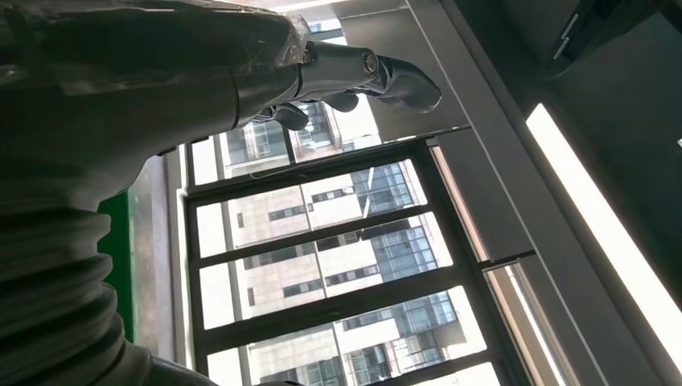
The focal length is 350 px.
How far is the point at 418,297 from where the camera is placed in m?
2.453
